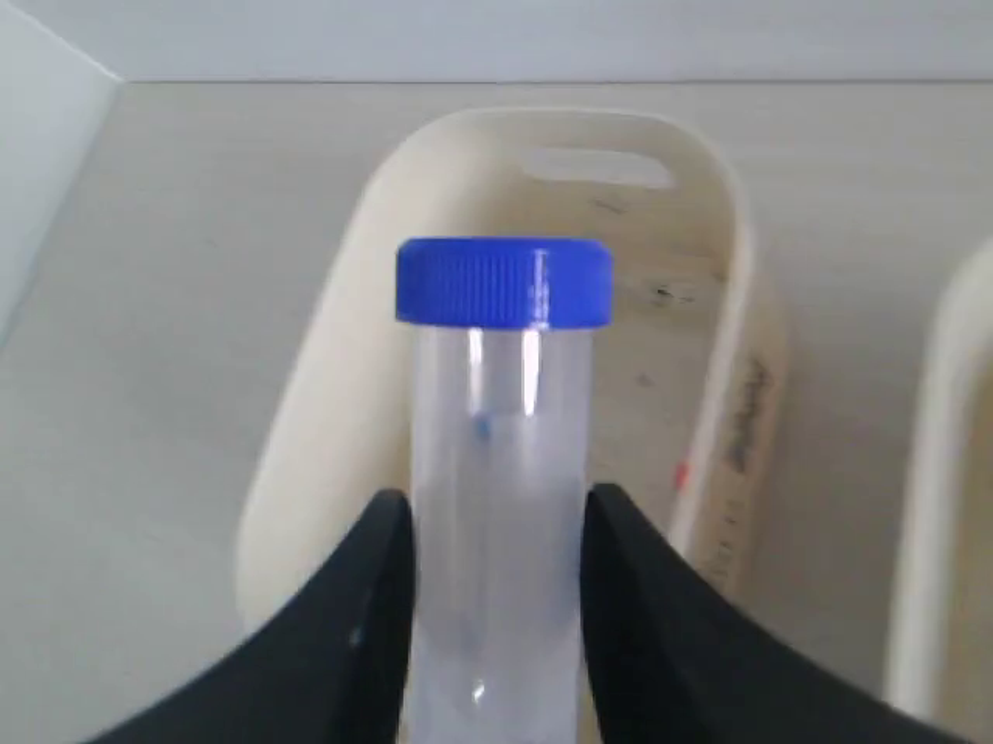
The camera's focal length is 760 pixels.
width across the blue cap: 1.2 cm
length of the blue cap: 3.0 cm
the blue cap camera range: 9.6 cm
